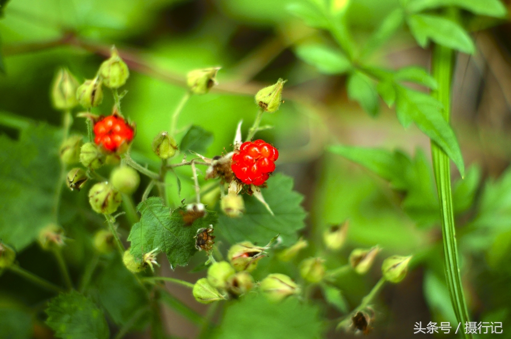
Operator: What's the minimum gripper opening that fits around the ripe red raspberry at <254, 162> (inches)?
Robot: Best guess: 0.4 inches.
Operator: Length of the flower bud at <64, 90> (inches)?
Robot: 0.4 inches.
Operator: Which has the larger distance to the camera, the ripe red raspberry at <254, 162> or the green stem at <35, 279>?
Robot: The green stem lies farther out.
